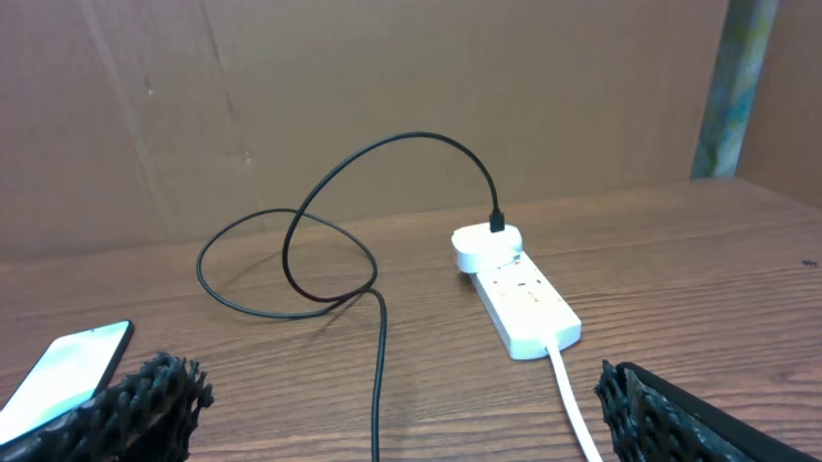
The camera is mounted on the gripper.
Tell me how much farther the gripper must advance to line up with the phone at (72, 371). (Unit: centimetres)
About 21.4 centimetres, forward only.
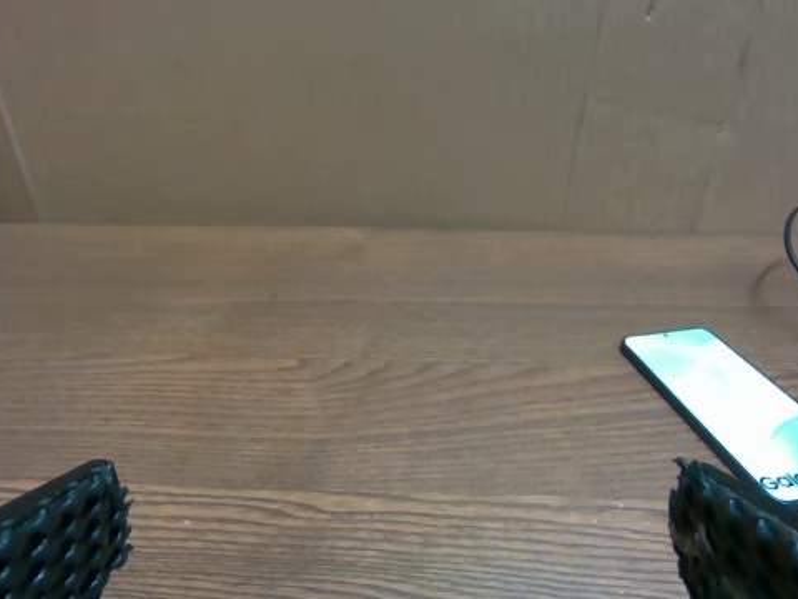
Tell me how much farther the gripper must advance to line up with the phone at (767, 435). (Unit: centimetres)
About 18.5 centimetres, forward only.
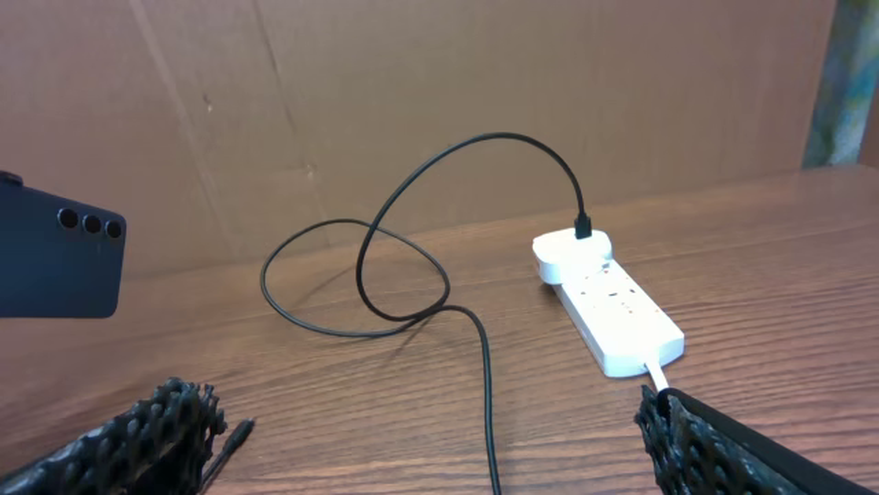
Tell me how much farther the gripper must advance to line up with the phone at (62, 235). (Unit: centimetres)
About 18.4 centimetres, forward only.
